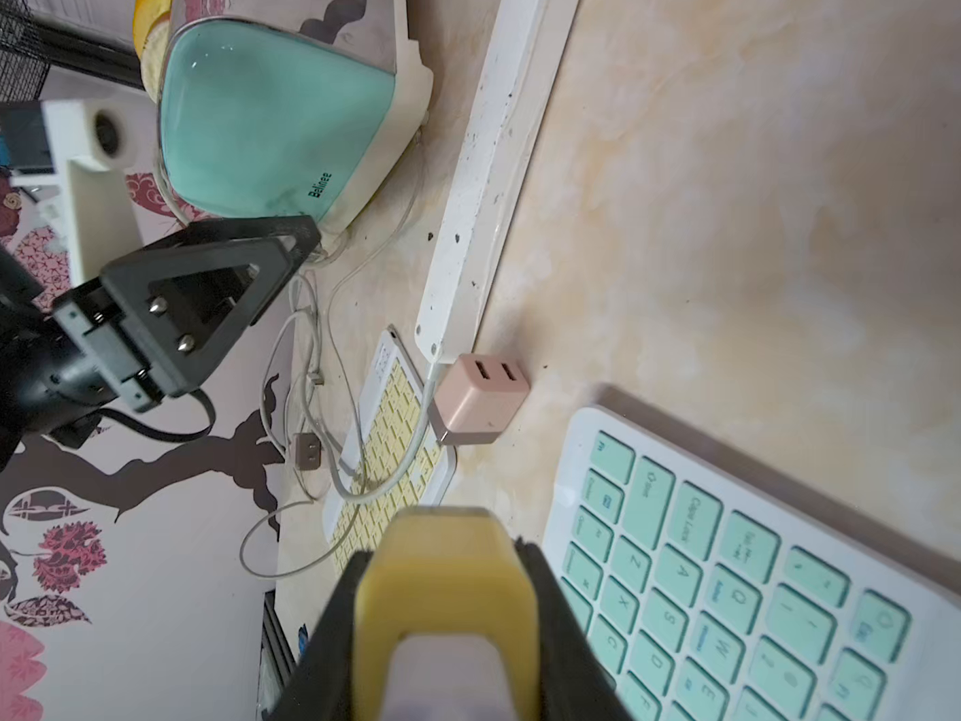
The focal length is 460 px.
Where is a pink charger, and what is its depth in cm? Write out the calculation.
Position in the image: (481, 392)
Edge pixels: (448, 443), (502, 358)
Apparent size = sqrt((502 - 448)^2 + (443 - 358)^2) = 101 px
Physical size: about 5.3 cm
Distance = focal length * physical size / apparent size = 460 * 5.3 / 101 = 24.1 cm
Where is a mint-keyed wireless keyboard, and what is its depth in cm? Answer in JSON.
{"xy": [753, 627], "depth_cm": 14.6}
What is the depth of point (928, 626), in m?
0.11
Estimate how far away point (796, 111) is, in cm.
15.5
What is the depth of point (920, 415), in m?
0.12
